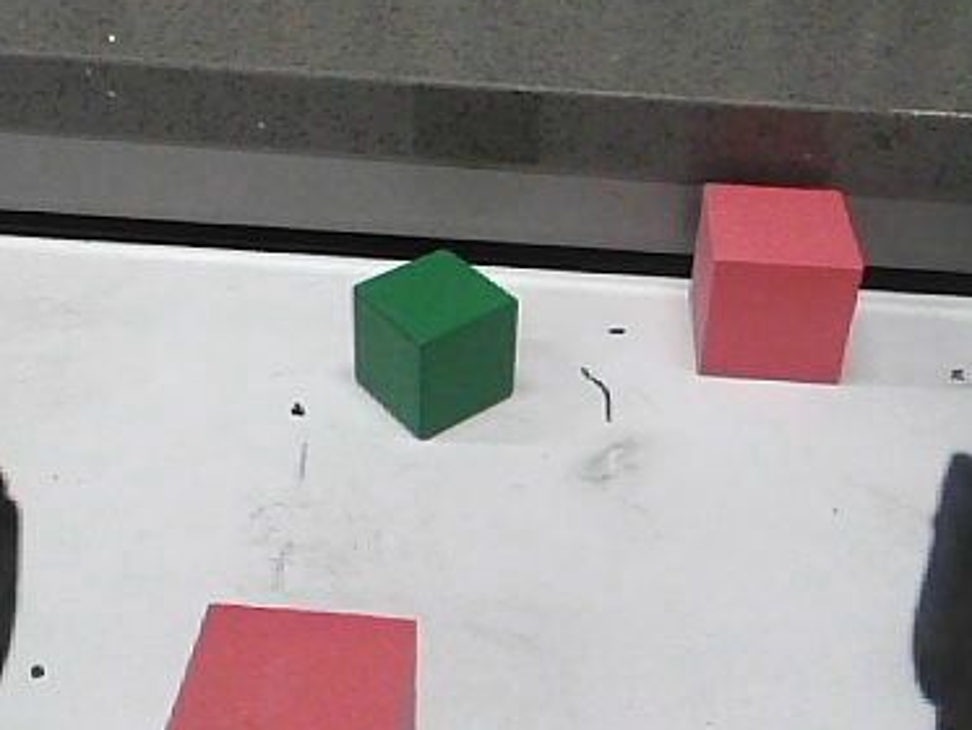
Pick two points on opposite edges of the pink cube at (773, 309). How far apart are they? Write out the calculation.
True span ≈ 8.0 cm
Endpoints: (769, 376), (783, 189)
Span in the image = √((783 − 769)² + (376 − 189)²) = 188 px
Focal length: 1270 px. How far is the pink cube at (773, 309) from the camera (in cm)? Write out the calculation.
Distance from the camera = focal length × true span ÷ span in the image = 1270 × 8.0 ÷ 188 = 54.0 cm
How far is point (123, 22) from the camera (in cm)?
59.6
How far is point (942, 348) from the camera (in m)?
0.562
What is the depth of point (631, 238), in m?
0.594
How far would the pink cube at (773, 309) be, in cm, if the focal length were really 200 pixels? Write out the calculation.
Distance from the camera = focal length × true span ÷ span in the image = 200 × 8.0 ÷ 188 = 8.5 cm
